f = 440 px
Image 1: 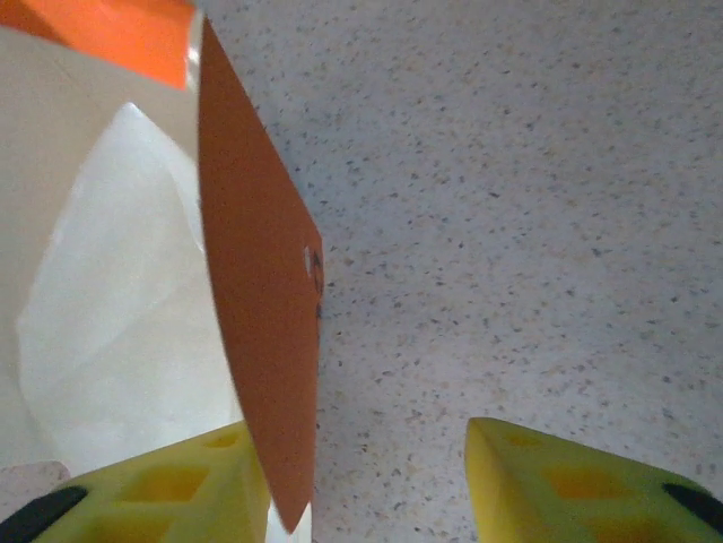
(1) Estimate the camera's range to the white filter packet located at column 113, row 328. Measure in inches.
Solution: 7.3 inches
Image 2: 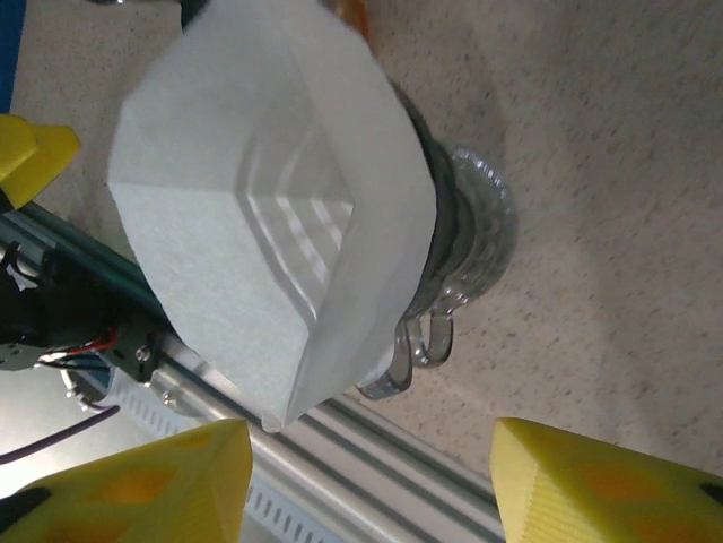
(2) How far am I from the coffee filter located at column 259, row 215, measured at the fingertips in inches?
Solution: 2.2 inches
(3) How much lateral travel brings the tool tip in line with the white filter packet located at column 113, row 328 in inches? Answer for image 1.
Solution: Left by 4.2 inches
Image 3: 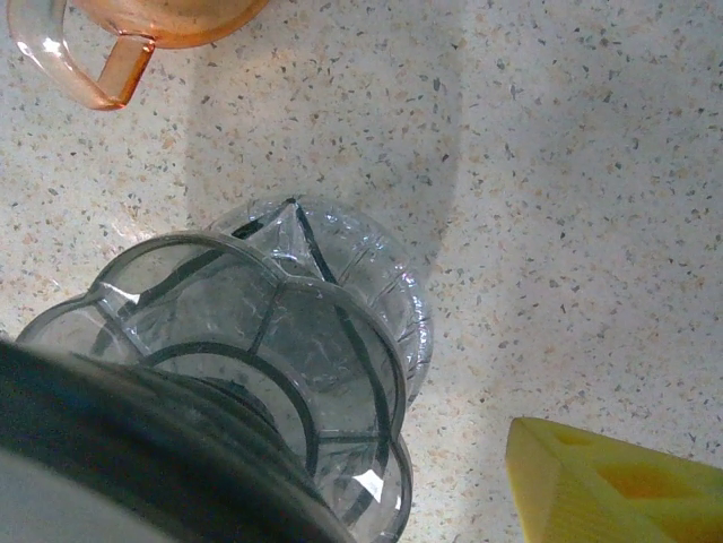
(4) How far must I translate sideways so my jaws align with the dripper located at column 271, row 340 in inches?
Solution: Left by 0.8 inches
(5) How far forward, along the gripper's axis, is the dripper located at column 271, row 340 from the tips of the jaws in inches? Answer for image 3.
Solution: 0.5 inches
